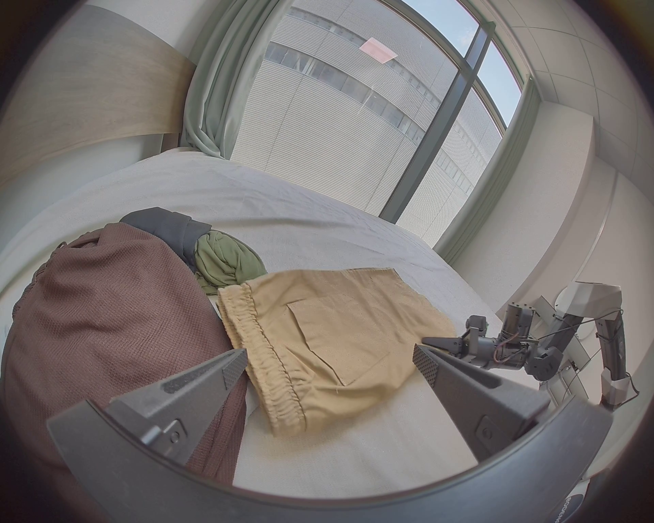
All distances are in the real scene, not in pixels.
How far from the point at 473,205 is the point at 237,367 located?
2113 mm

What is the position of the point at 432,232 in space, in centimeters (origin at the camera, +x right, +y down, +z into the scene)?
(112.2, -30.8, 167.3)

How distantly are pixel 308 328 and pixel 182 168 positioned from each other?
2.360ft

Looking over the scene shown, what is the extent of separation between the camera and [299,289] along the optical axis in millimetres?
243

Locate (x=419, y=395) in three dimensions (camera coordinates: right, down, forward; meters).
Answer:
(0.147, 0.211, 0.215)

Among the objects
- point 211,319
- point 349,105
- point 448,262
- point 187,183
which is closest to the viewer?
point 211,319

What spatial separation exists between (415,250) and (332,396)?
1004 millimetres

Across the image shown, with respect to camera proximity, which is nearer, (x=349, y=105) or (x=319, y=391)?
(x=319, y=391)

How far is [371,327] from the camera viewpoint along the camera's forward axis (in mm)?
266

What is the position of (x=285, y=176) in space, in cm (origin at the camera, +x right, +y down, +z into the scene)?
(-27.9, -58.2, 111.9)

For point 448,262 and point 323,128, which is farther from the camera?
point 448,262

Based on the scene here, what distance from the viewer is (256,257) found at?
266mm

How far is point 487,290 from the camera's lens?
1.46 meters

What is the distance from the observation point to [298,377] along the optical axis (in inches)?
5.52

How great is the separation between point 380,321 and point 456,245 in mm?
1935

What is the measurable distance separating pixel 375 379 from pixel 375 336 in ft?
0.27

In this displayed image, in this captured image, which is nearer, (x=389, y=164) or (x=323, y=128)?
(x=323, y=128)

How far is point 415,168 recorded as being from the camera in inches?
49.27

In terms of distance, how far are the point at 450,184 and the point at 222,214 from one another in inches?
73.61

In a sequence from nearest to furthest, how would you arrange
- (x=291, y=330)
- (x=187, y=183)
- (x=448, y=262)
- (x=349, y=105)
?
(x=291, y=330)
(x=187, y=183)
(x=349, y=105)
(x=448, y=262)

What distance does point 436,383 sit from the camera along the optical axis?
0.06 metres

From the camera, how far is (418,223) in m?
1.57

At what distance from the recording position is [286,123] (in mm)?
914
